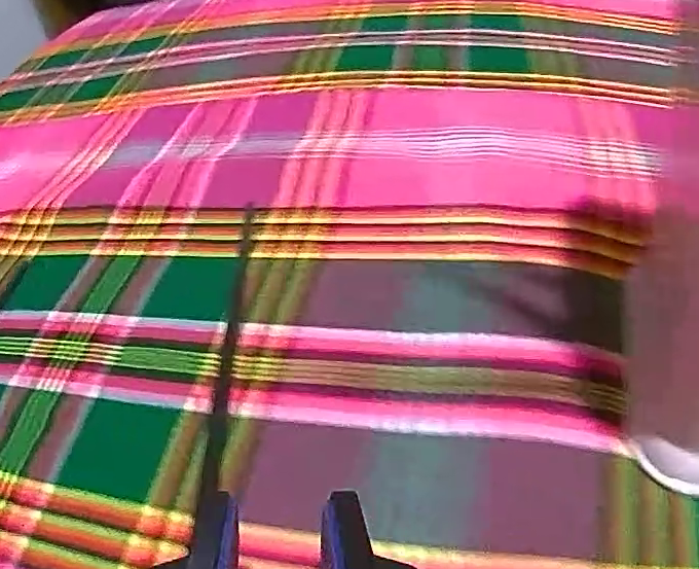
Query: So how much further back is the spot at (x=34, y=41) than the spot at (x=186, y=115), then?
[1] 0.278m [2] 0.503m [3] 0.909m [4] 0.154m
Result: [3]
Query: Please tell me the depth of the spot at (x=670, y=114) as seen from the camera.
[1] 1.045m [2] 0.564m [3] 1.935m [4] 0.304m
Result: [4]
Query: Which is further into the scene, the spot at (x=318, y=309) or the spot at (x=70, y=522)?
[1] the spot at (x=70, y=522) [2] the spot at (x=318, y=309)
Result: [2]
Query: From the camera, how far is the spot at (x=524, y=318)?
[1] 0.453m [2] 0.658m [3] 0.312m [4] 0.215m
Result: [4]
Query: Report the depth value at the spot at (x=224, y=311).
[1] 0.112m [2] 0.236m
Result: [2]
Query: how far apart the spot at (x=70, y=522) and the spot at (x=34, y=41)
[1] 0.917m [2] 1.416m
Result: [2]
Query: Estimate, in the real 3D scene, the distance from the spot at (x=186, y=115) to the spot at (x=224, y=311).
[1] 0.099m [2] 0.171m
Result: [2]
